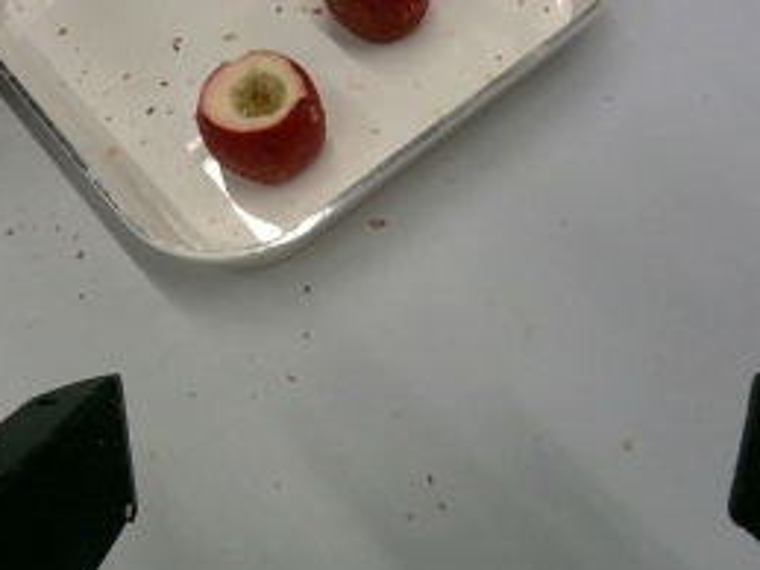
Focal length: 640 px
- Which is it in the photo: is the tray at (107, 63) to the left or to the right of the cored apple slice at (256, 110)?
- Left
- is the cored apple slice at (256, 110) narrow enough for a gripper opening of 5 centimetres? Yes or no?
- Yes
